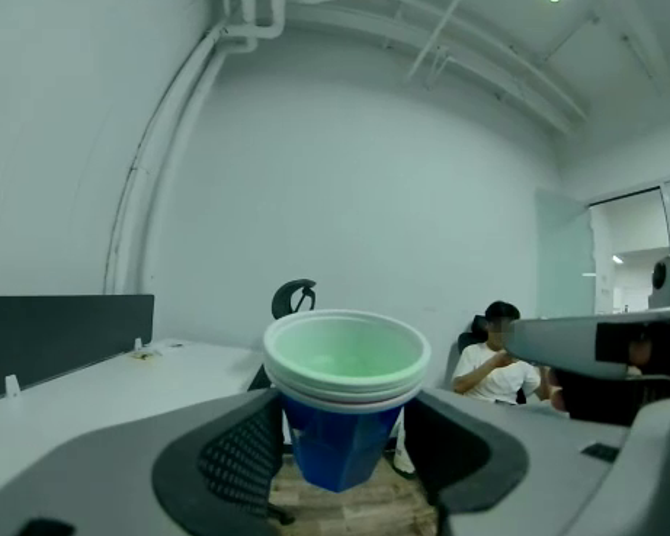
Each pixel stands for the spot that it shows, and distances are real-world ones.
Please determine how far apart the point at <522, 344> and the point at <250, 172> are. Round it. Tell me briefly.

Approximately 143 cm.

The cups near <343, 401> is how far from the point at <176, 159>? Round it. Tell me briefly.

Looks like 144 cm.

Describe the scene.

A gripper with black fingers holds paper cups, white-rimmed with a blue lower part, in a room with pale walls and exposed white pipes. A white desk with a dark divider is on the left. On the right, a person in a white shirt sits near a glass panel and a doorway.

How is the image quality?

Slightly soft, with wide-angle distortion

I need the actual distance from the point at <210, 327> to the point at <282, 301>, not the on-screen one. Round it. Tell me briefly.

I get 68 cm.

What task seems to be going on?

The gripper seems to be picking up or stacking paper cups.

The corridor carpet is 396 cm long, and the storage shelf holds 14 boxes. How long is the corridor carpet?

396 cm

